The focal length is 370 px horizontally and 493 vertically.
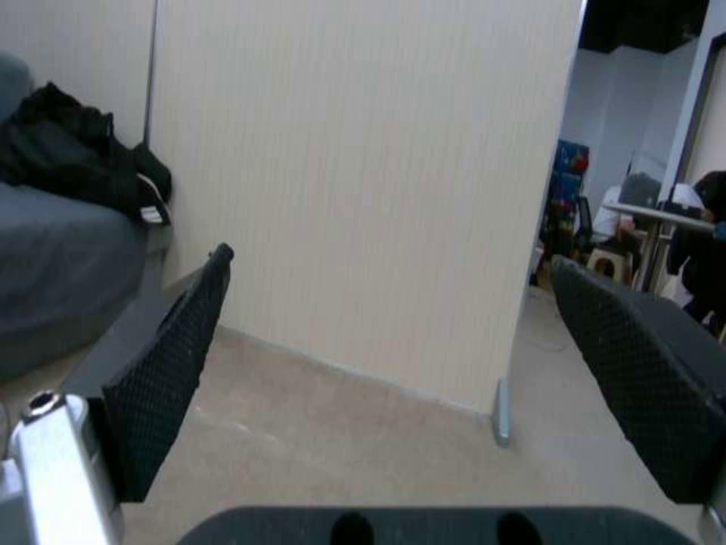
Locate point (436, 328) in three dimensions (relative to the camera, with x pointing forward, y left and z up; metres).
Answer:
(1.195, -0.235, -0.134)

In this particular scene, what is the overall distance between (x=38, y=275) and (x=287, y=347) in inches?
26.82

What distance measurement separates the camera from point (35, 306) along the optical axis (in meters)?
0.795

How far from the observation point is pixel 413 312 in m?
1.199

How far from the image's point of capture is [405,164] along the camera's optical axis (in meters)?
1.145

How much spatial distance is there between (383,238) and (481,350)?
414mm

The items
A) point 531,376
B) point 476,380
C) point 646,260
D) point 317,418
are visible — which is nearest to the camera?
point 317,418

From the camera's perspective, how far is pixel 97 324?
3.278 feet

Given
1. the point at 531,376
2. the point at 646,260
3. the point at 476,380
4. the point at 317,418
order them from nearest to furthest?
the point at 317,418 < the point at 476,380 < the point at 531,376 < the point at 646,260

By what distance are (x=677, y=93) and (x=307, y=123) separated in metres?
6.381

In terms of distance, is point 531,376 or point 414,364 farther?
point 531,376

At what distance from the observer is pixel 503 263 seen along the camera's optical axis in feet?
3.750

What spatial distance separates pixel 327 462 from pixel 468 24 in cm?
98.2

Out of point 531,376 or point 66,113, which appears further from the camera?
point 531,376

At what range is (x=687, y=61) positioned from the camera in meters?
5.223

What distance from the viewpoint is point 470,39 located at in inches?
42.29

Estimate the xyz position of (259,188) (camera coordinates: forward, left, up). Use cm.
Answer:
(121.4, 34.7, 20.9)

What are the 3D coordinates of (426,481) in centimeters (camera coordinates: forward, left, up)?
(86.4, -14.8, -36.8)

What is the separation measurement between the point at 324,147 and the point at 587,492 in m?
1.051

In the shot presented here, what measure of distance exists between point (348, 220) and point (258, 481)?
2.133ft

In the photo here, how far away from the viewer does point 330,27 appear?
1122 millimetres

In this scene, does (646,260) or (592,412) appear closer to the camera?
(592,412)

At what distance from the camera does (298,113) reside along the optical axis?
1.167m
